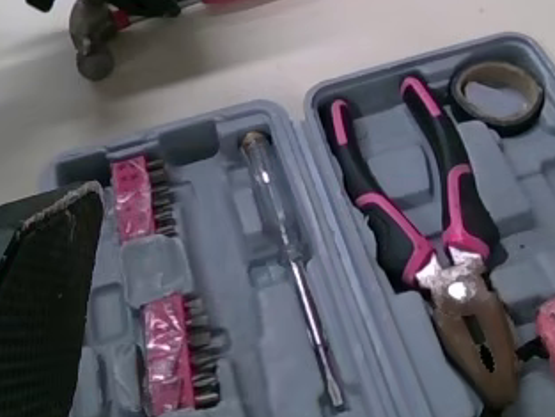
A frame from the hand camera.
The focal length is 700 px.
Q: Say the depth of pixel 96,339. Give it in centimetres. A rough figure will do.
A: 29 centimetres
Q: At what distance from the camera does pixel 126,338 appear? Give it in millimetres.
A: 286 millimetres
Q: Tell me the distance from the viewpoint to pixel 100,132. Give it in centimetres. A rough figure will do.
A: 36 centimetres
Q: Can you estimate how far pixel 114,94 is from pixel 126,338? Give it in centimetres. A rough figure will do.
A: 14 centimetres
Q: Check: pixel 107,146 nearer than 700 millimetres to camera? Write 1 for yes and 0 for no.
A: 1
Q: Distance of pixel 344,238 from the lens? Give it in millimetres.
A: 292 millimetres
